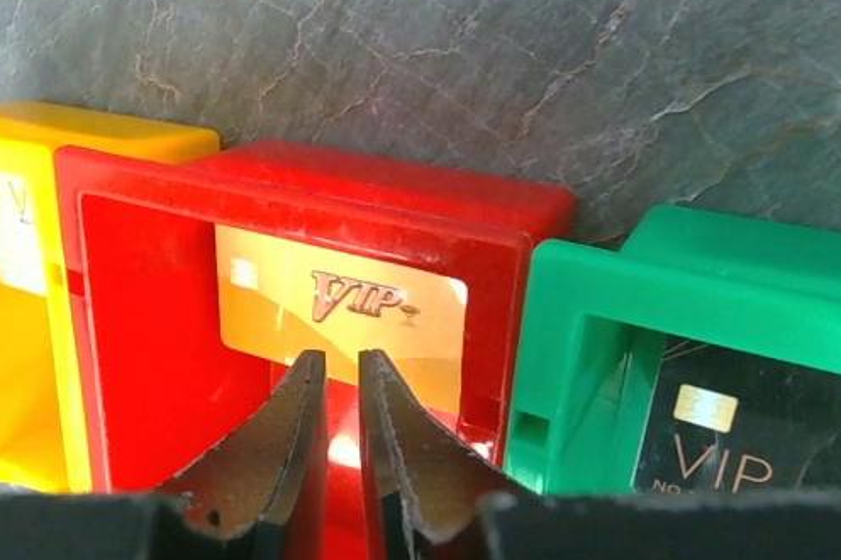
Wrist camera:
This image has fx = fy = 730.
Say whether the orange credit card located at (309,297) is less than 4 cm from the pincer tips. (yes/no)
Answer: No
